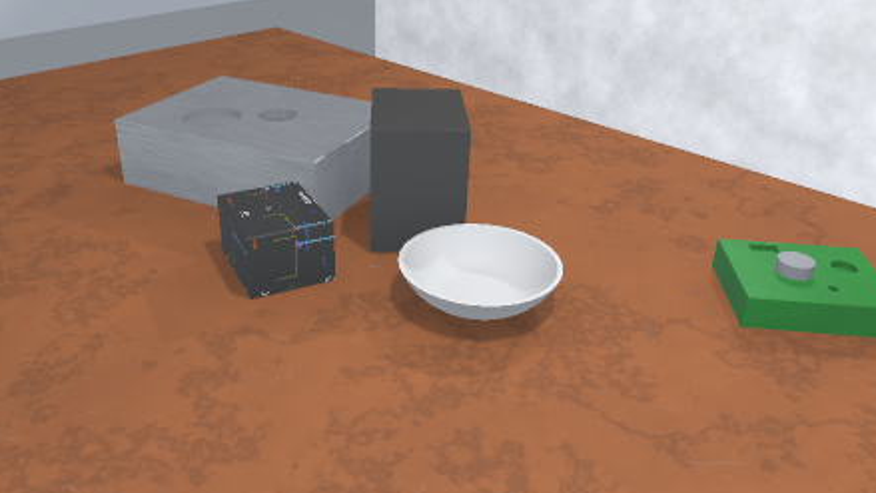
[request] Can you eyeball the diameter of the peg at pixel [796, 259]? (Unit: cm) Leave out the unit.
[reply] 2.1
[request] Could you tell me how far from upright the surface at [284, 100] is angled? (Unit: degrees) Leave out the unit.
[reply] 88
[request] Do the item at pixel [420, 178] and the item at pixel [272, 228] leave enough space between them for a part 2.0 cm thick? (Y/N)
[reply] Y
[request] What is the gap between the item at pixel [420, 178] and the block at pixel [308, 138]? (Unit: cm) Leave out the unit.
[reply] 0.8
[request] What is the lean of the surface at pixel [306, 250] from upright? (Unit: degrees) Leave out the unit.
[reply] 0
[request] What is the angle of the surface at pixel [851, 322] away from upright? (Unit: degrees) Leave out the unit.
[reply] 0
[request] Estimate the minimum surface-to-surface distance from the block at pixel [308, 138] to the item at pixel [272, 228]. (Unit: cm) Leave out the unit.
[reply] 0.8
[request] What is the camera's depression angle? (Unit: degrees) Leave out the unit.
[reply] 29
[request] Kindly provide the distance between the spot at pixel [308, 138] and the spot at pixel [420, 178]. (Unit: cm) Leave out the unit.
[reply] 10.8
